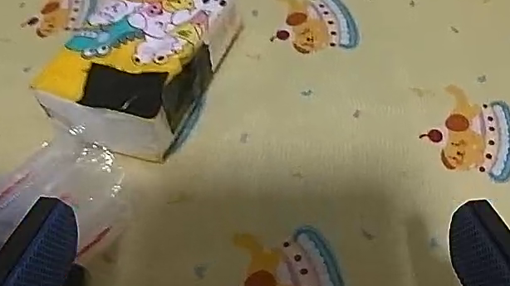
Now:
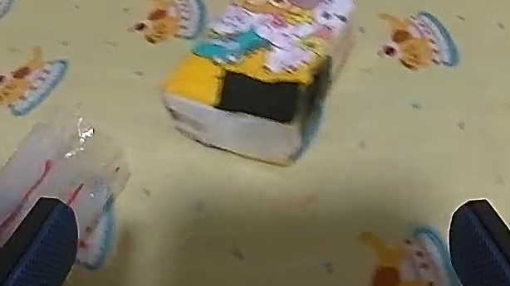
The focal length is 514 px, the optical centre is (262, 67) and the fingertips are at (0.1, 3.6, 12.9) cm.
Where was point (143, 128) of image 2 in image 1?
[21, 126]
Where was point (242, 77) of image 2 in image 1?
[109, 69]
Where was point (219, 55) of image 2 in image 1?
[89, 47]
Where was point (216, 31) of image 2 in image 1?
[90, 22]
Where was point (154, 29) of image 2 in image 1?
[45, 22]
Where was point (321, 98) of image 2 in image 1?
[201, 88]
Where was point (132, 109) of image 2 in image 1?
[14, 107]
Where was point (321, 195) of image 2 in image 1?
[194, 193]
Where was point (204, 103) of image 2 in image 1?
[68, 98]
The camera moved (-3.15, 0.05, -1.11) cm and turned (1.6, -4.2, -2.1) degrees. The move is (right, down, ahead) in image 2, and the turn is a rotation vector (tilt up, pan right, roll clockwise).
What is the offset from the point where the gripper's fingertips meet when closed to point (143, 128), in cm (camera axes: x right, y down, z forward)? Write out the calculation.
In image 1: (21, 126)
Lens distortion: too large to triangulate
Depth ≈ 19.7 cm
Right of the camera ≈ -4.7 cm
Down from the camera ≈ 2.4 cm
From the fingertips = (right, down, depth) − fingertips = (-4.7, 2.4, 19.7) − (0.1, 3.6, 12.9) = (-4.8, -1.2, 6.8) cm
Between the fingers? no
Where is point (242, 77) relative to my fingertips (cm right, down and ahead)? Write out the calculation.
In image 1: (109, 69)
Lens distortion: small
Corrected for the turn = (109, 69) rotated by (-1.6, 4.2, 2.1) degrees = (149, 78)
Parallax in x = 149 − 242 = -93 px
Pixels from centre = 149 − 262 = -113 px
Depth = (focal length × move right − pixels from centre × move ahead) / parallax = (514 × (-3.15) − (-113) × (-1.11)) / (-93) = (-1619.1 − 125.43) / (-93) = -1744.53 / (-93) = 18.8 cm
Right of the camera = (x − centre x) × depth / focal length = (242 − 262) × 18.8 / 514 = -0.7 cm
Down from the camera = (y − centre y) × depth / focal length = (77 − 67) × 18.8 / 514 = 0.4 cm
From the fingertips = (right, down, depth) − fingertips = (-0.7, 0.4, 18.8) − (0.1, 3.6, 12.9) = (-0.8, -3.2, 5.9) cm
Between the fingers? no
